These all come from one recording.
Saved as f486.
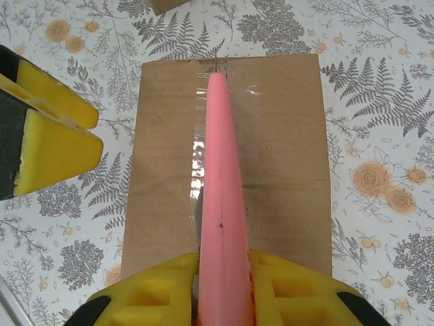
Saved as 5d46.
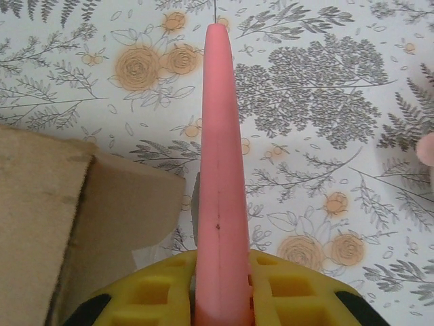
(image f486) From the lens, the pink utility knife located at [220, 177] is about eight centimetres away.
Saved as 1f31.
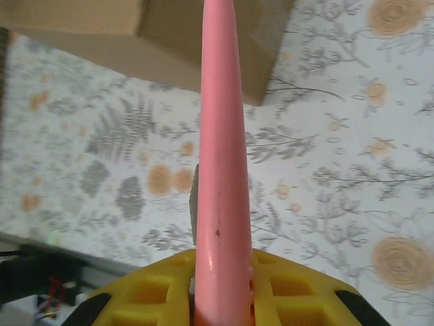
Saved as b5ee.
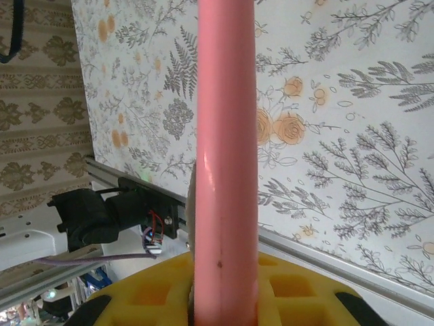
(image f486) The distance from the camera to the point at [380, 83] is thirty-six centimetres.
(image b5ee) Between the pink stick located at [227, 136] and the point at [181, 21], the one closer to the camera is the pink stick located at [227, 136].
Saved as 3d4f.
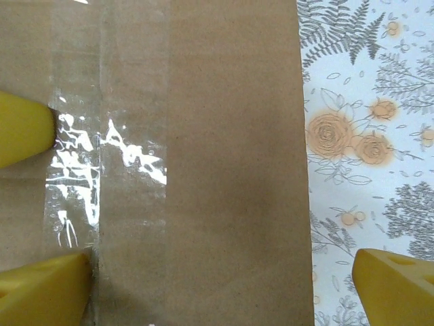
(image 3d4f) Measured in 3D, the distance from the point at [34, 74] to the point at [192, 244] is nine centimetres.
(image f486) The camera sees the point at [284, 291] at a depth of seven centimetres.
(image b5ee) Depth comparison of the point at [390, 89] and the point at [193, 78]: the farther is the point at [193, 78].
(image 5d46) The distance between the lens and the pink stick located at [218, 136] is seven centimetres.
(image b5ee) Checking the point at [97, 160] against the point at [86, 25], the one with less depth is the point at [86, 25].
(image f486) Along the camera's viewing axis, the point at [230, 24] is thirty-nine centimetres out.
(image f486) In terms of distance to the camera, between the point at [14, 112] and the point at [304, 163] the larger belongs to the point at [304, 163].
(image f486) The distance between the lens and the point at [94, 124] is twenty-two centimetres.
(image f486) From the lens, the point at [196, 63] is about twenty centimetres away.
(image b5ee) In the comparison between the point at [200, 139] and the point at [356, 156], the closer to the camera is the point at [200, 139].
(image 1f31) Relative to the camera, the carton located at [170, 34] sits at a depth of sixteen centimetres.
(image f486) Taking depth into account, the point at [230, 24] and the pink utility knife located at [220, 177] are thirty-eight centimetres apart.
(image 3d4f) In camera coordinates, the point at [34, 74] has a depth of ten centimetres.
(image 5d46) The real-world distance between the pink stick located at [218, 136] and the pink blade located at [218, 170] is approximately one centimetre.
